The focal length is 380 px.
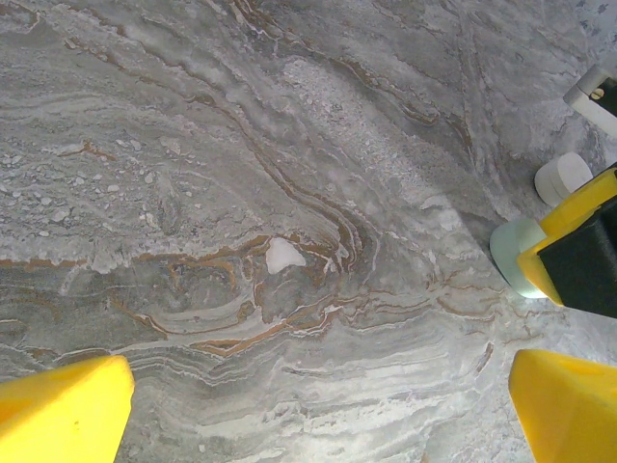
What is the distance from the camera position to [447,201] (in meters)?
0.269

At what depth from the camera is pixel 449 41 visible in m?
0.341

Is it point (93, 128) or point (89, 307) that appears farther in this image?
point (93, 128)

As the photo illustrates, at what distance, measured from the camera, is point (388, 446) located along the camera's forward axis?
187 millimetres

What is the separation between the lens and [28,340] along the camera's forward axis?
0.132 meters

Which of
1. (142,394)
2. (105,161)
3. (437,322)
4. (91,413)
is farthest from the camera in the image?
(437,322)

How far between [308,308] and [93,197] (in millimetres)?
108

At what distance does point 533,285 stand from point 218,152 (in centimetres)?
22.6

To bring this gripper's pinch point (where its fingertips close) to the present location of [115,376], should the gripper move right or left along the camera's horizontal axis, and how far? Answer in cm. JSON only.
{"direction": "left", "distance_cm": 4.7}

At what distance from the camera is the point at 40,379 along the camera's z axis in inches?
3.05

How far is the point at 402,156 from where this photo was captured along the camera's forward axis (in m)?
0.259

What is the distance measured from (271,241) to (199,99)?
3.27 inches

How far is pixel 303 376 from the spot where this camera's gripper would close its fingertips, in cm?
9.0

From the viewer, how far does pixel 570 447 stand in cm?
7.3

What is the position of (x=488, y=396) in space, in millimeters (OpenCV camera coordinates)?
(107, 101, 229)

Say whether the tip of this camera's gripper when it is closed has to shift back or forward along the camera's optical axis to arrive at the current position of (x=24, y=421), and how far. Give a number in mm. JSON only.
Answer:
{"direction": "back", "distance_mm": 30}

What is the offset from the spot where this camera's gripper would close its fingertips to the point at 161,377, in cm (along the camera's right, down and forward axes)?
(-6.1, 2.2, 5.5)

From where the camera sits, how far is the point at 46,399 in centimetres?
6.9

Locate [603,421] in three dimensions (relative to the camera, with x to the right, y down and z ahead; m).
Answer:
(0.050, 0.032, 0.064)

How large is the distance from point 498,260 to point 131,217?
0.239 meters

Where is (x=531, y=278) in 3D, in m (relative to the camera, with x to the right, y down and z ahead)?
(0.140, 0.030, 0.240)

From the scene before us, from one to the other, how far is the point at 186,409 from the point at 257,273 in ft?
0.212

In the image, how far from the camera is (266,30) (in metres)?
0.235

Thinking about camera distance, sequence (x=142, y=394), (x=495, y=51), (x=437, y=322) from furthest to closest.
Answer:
(x=495, y=51) → (x=437, y=322) → (x=142, y=394)

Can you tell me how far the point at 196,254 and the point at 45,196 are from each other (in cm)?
6.2

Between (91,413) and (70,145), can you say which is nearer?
(91,413)
